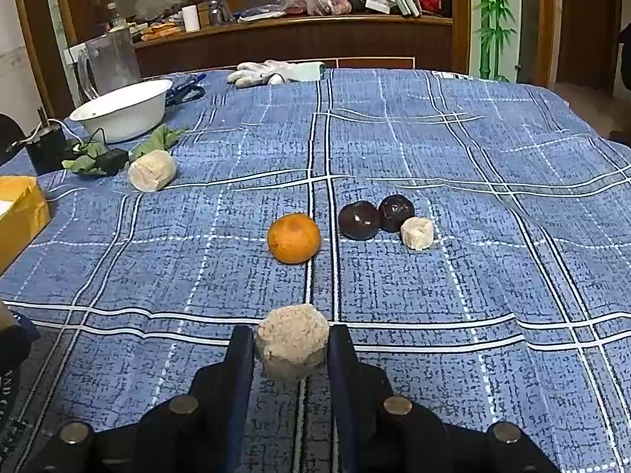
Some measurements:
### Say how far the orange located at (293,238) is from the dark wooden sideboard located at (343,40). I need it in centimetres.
78.8 cm.

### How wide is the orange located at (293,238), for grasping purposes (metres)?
0.031 m.

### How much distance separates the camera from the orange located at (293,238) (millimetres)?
212 mm.

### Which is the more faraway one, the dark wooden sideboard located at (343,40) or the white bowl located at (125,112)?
The dark wooden sideboard.

